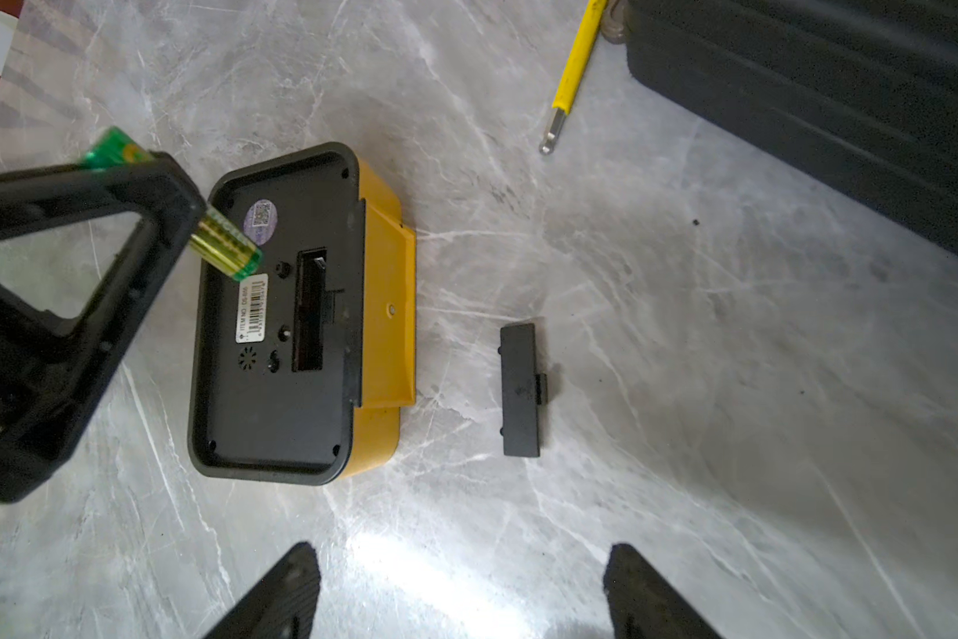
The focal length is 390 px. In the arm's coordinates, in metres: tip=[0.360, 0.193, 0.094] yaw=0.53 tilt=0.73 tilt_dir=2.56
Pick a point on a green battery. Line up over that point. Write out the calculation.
Green battery: at (227, 250)
Where the gripper would land: (532, 499)
Error right in the picture ≈ -0.076 m
Error up in the picture ≈ 0.082 m
Picture right, in the arm's axes = (cos(yaw), sin(yaw)) = (cos(0.53), sin(0.53)) = (0.863, 0.506)
Picture up, in the arm's axes = (-sin(yaw), cos(yaw)) = (-0.506, 0.863)
Move = error right * picture right + error up * picture up = -0.076 * (0.863, 0.506) + 0.082 * (-0.506, 0.863) = (-0.107, 0.032) m
Goal = tip + move = (0.360, 0.193) + (-0.107, 0.032) = (0.253, 0.225) m
Length of the move = sqrt((-0.107)^2 + 0.032^2) = 0.112 m
Lined up before moving (within 0.02 m)? 0.112 >= 0.02, so no
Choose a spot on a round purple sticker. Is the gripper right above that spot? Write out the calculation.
Round purple sticker: at (266, 214)
Where the gripper would land: (532, 499)
Error right in the picture ≈ -0.126 m
Error up in the picture ≈ 0.128 m
Picture right, in the arm's axes = (cos(yaw), sin(yaw)) = (cos(0.53), sin(0.53)) = (0.863, 0.506)
Picture up, in the arm's axes = (-sin(yaw), cos(yaw)) = (-0.506, 0.863)
Move = error right * picture right + error up * picture up = -0.126 * (0.863, 0.506) + 0.128 * (-0.506, 0.863) = (-0.174, 0.047) m
Goal = tip + move = (0.360, 0.193) + (-0.174, 0.047) = (0.186, 0.240) m
Length of the move = sqrt((-0.174)^2 + 0.047^2) = 0.180 m
Lined up (within 0.02 m)? 0.180 >= 0.02, so no
